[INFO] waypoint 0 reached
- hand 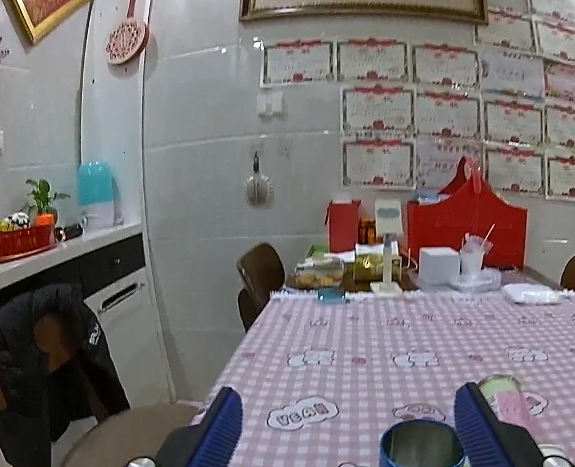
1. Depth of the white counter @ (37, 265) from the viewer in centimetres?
92.1
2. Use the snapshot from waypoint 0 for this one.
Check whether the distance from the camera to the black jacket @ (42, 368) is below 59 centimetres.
No.
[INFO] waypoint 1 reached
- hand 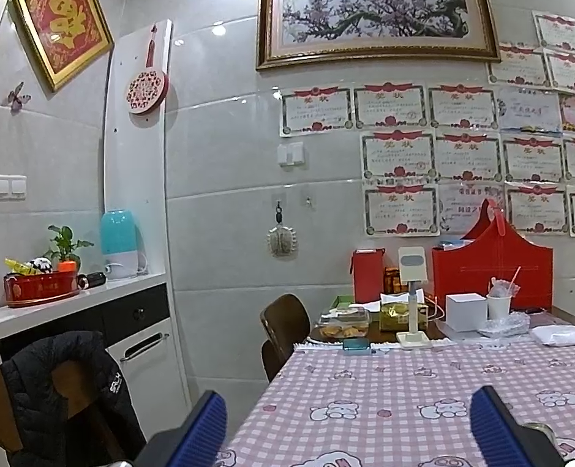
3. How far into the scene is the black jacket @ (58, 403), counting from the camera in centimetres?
72.4
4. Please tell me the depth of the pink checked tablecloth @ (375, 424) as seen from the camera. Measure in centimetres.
49.2
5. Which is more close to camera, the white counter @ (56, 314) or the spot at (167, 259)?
white counter @ (56, 314)
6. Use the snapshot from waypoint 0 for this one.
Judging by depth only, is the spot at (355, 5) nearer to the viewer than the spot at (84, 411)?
No.
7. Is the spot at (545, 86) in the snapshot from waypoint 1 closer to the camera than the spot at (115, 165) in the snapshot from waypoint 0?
Yes.
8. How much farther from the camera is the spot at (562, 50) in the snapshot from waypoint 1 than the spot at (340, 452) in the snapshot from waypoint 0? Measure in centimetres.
78.0
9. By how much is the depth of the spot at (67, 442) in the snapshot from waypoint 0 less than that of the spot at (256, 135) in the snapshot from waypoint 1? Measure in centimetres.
63.1
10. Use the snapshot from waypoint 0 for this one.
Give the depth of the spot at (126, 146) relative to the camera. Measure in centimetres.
149.3
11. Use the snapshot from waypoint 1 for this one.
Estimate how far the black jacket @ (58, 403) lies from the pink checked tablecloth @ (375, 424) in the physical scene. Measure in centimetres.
74.3
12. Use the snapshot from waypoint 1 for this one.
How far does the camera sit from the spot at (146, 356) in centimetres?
133.5
